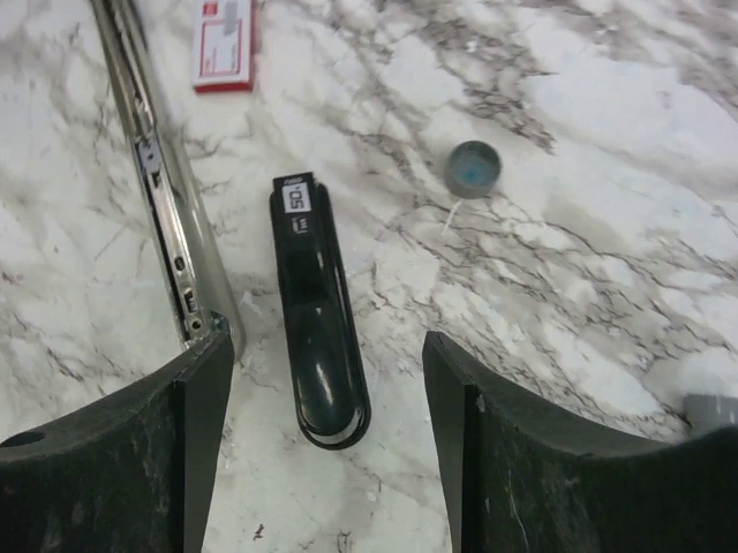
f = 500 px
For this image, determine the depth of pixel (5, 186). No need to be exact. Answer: ~0.32 m
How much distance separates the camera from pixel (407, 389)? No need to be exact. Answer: ~0.29 m
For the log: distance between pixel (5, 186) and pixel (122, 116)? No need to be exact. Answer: ~0.10 m
